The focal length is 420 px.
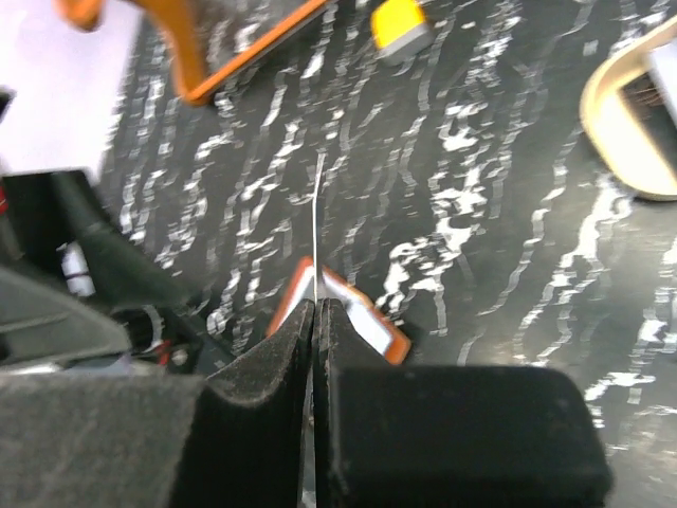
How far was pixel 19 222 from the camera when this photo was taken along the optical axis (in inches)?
9.70

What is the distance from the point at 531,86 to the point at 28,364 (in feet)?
1.298

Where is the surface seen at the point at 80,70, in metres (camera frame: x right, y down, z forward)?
(-0.403, -0.292, 0.642)

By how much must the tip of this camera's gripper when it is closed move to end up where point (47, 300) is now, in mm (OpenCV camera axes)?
(-145, 5, 66)

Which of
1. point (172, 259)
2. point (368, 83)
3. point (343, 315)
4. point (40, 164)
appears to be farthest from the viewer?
point (40, 164)

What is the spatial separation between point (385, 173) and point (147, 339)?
394 millimetres

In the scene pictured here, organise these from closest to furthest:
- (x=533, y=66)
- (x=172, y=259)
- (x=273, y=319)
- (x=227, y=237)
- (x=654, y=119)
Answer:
(x=654, y=119) < (x=533, y=66) < (x=273, y=319) < (x=227, y=237) < (x=172, y=259)

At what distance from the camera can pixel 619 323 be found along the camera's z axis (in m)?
0.297

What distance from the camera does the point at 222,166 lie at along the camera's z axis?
53.4cm

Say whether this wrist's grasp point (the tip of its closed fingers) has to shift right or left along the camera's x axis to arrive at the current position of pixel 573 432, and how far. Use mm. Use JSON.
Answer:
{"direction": "right", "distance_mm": 26}

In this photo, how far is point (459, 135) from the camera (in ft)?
1.199

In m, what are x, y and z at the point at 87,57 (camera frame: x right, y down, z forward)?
(-0.392, -0.311, 0.640)

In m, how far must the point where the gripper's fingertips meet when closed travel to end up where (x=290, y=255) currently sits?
0.322

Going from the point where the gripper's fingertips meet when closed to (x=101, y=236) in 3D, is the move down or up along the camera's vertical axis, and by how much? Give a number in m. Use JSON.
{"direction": "up", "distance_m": 0.031}

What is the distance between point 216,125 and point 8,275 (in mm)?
378

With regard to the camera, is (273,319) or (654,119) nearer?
(654,119)

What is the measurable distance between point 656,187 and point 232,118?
1.471 ft

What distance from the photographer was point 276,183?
482mm

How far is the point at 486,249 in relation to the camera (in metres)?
0.350

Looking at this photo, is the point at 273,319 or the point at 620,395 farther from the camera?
the point at 273,319

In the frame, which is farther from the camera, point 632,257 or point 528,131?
point 528,131

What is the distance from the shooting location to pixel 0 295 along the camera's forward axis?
0.214 m

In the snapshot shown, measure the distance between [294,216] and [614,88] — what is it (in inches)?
12.17

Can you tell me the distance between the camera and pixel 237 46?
1.717 ft

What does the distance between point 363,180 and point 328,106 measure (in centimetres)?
9.5

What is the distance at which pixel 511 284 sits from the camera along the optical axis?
1.109 ft

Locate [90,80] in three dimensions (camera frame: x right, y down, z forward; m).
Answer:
(-0.397, -0.282, 0.656)
